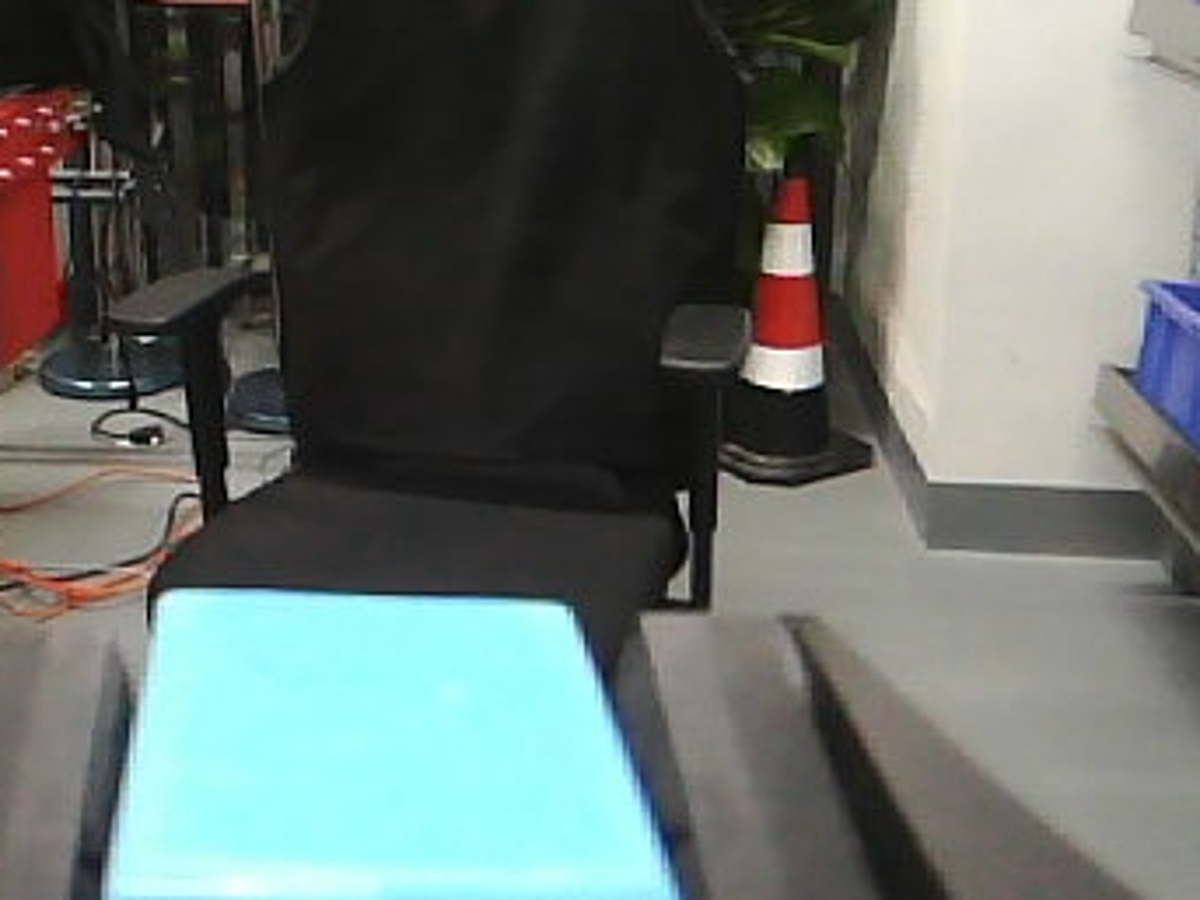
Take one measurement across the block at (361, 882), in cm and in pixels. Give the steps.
True size: about 2.7 cm
Edges: (103, 882), (680, 882)
Apparent size = 680 - 103 = 577 px
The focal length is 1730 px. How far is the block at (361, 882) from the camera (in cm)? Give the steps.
Distance from the camera = focal length * true size / apparent size = 1730 * 2.7 / 577 = 8.1 cm
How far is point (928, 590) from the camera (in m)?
2.459
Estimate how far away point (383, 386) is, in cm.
195.2
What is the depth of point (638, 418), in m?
1.874
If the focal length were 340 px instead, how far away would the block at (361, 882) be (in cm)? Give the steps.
Distance from the camera = focal length * true size / apparent size = 340 * 2.7 / 577 = 1.6 cm
